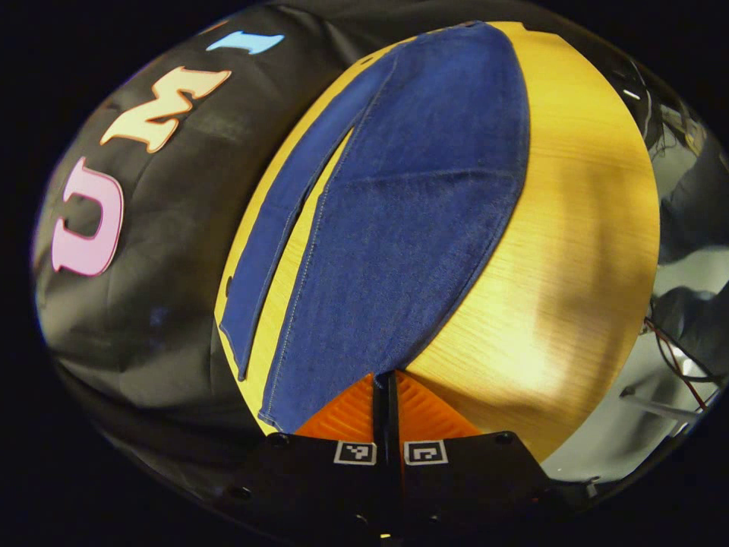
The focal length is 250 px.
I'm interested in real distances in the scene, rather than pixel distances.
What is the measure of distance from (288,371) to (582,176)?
0.31 meters

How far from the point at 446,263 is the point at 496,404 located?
0.304 ft

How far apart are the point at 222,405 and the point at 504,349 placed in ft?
3.15

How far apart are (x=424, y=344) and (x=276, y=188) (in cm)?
44.4

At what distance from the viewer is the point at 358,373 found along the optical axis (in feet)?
0.53

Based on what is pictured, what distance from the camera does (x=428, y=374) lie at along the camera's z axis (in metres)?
0.12

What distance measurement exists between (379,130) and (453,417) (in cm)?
28.8

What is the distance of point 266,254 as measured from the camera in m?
0.37

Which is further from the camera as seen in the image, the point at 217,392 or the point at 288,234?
the point at 217,392

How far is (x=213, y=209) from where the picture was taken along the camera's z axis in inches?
23.36

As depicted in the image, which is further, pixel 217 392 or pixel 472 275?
pixel 217 392

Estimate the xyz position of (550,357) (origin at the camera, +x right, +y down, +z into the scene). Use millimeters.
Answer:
(82, 43, 80)

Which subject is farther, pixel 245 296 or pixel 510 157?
pixel 245 296

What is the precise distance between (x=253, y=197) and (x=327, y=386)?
62.7 cm

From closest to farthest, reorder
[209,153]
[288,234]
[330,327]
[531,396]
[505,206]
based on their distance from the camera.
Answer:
[531,396] → [505,206] → [330,327] → [288,234] → [209,153]

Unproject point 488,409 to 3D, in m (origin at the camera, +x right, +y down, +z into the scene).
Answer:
(0.060, 0.078, 0.092)

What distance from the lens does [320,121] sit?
1.298 ft

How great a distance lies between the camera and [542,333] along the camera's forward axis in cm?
8.6

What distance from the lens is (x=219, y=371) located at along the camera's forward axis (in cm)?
70.2

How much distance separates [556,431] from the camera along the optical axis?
0.204 feet

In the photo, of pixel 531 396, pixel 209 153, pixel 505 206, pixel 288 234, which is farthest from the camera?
pixel 209 153

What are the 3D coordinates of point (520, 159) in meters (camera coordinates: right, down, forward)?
(0.090, -0.079, 0.108)

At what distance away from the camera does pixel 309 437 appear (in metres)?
0.07
